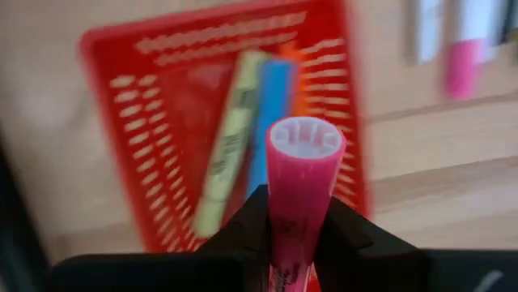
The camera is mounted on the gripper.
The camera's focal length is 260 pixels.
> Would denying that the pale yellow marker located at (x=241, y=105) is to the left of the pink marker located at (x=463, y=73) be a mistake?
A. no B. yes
B
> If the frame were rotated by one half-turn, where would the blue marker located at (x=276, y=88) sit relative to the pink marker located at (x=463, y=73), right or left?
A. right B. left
A
